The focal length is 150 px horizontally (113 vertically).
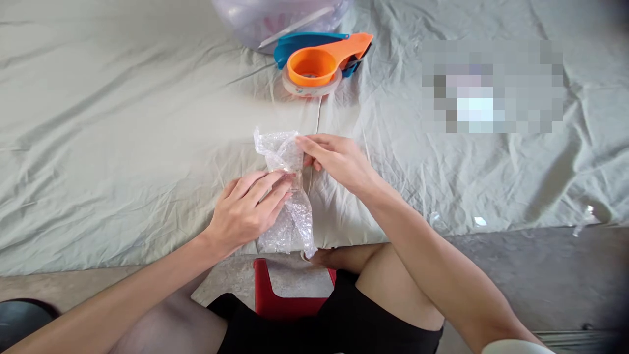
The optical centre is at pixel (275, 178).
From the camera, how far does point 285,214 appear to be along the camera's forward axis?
22.0 cm

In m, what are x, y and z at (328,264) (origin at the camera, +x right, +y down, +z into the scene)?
(0.177, 0.378, 0.513)

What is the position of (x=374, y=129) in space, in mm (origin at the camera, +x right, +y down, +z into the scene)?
(184, -120, 289)

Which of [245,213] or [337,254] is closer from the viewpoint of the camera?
[245,213]

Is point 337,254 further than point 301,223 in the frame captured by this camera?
Yes

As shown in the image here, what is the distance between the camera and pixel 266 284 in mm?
553

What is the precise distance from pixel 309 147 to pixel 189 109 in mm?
252

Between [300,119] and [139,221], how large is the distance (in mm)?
364

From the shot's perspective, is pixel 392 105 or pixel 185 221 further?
pixel 392 105

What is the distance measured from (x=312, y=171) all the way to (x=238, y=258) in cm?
71.8

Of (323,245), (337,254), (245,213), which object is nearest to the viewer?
(245,213)

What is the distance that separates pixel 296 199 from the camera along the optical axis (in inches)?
8.93

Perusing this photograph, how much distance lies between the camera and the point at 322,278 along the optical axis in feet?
2.377

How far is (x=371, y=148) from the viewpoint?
11.22 inches

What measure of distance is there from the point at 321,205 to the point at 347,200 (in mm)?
48

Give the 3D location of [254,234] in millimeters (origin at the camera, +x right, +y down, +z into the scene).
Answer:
(-25, 87, 183)

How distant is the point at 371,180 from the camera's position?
0.176 m

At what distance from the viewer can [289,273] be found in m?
0.712

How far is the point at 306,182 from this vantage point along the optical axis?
0.273m

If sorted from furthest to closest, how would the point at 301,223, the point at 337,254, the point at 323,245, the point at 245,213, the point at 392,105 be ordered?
the point at 337,254 > the point at 392,105 > the point at 323,245 > the point at 301,223 > the point at 245,213

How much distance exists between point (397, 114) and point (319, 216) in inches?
11.46

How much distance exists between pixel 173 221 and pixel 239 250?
0.416 ft

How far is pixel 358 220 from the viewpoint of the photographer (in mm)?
267
